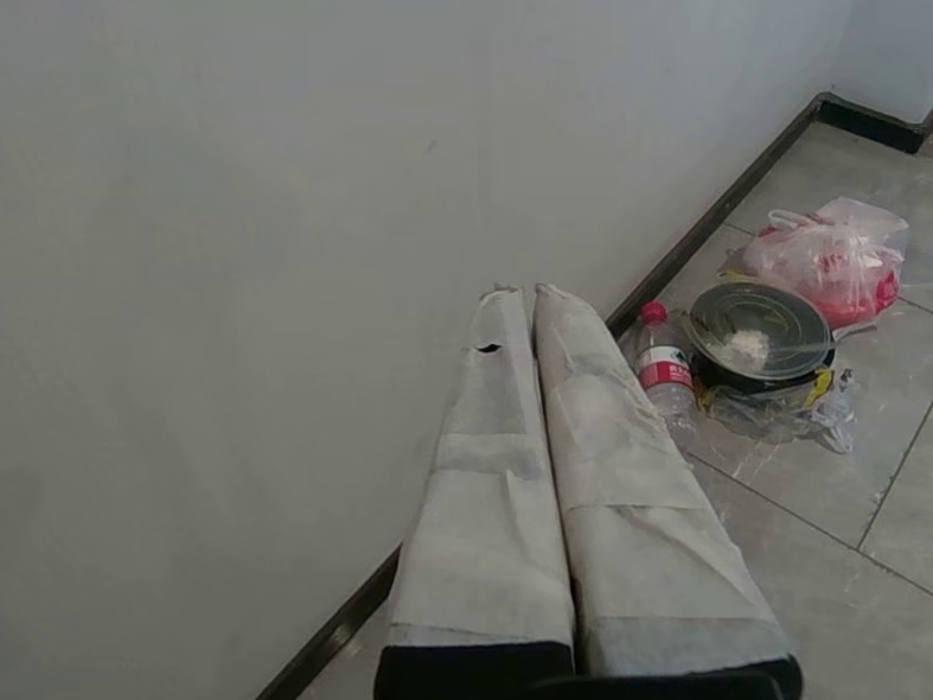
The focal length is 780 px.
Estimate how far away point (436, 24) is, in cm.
47.2
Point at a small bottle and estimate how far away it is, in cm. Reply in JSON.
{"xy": [663, 369], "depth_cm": 93.4}
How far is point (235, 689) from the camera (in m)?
0.668
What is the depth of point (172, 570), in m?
0.522
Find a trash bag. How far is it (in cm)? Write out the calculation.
Location: (825, 256)
Endpoints: (775, 210), (897, 295)
Size in pixels = sqrt((897 - 775)^2 + (295 - 210)^2) = 149 px
Physical size: about 19.2 cm
Distance from the camera = focal length * physical size / size in pixels = 780 * 19.2 / 149 = 100.5 cm
